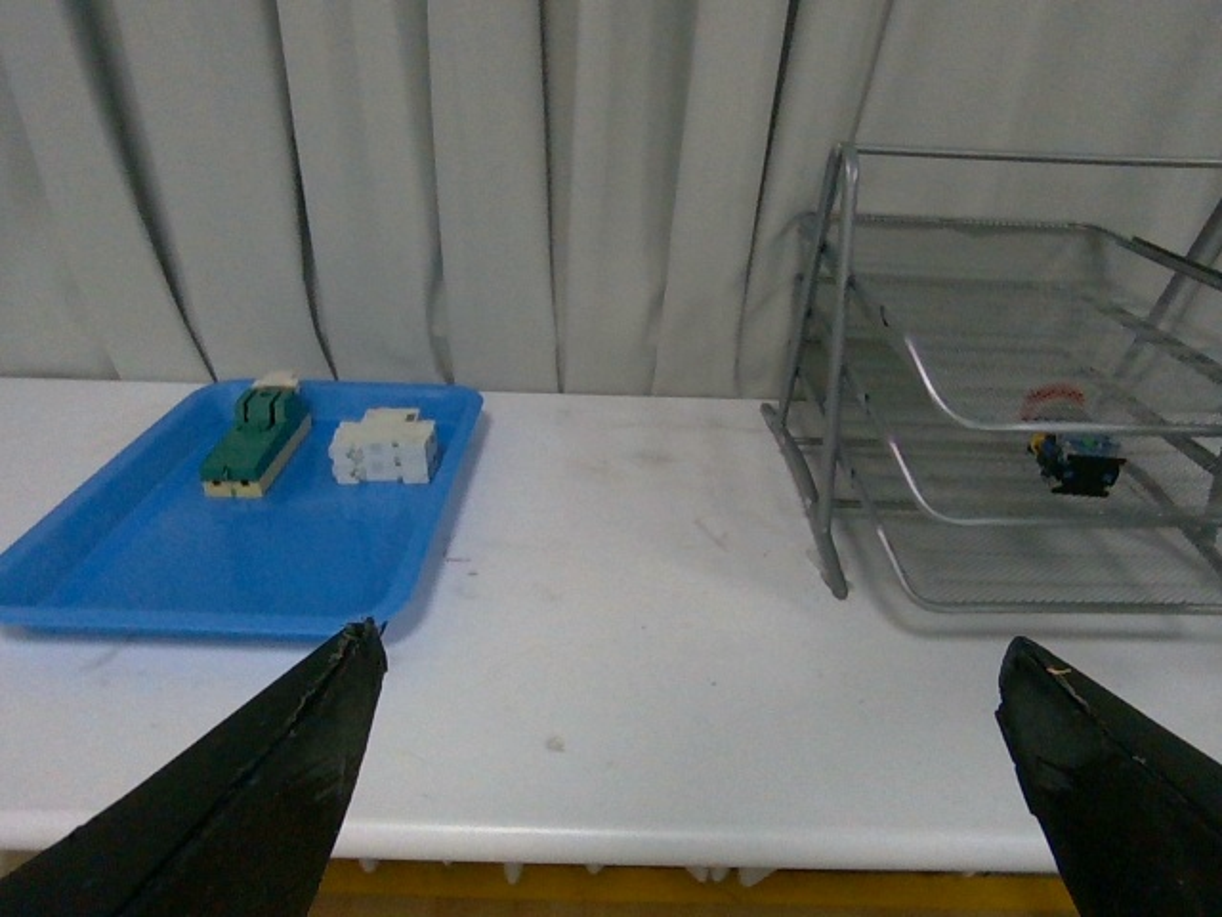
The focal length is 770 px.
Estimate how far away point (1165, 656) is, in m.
0.481
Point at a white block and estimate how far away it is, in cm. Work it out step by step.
Position in the image: (386, 449)
Edges: (331, 446), (436, 446)
Span in the image = 436 - 331 = 105 px
Actual span: about 8.3 cm
Distance = focal length * actual span / span in the image = 770 * 8.3 / 105 = 60.9 cm
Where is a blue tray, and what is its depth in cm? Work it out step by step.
Position in the image: (174, 554)
Edges: (61, 503), (445, 514)
Span in the image = sqrt((445 - 61)^2 + (514 - 503)^2) = 384 px
Actual span: about 27.4 cm
Distance = focal length * actual span / span in the image = 770 * 27.4 / 384 = 54.9 cm
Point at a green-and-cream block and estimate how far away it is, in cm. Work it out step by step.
Position in the image: (254, 436)
Edges: (231, 427), (290, 460)
Span in the image = sqrt((290 - 231)^2 + (460 - 427)^2) = 68 px
Actual span: about 5.4 cm
Distance = focal length * actual span / span in the image = 770 * 5.4 / 68 = 61.1 cm
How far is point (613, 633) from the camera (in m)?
0.487
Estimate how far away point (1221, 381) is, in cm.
53.7
